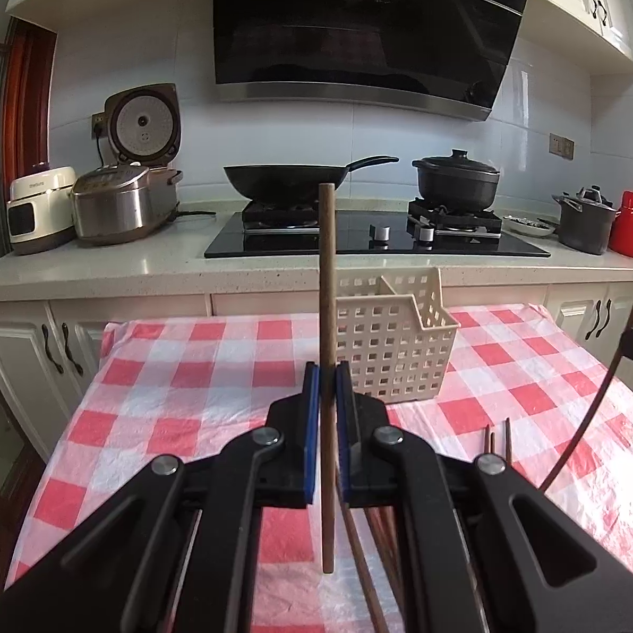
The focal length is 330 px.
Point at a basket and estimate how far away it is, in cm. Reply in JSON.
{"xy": [395, 329], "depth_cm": 32.8}
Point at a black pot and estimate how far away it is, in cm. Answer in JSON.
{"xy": [454, 181], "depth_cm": 74.4}
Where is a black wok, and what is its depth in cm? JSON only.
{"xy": [283, 186], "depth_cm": 68.4}
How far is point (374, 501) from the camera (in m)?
0.063
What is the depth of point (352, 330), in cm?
32.0
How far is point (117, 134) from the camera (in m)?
0.796
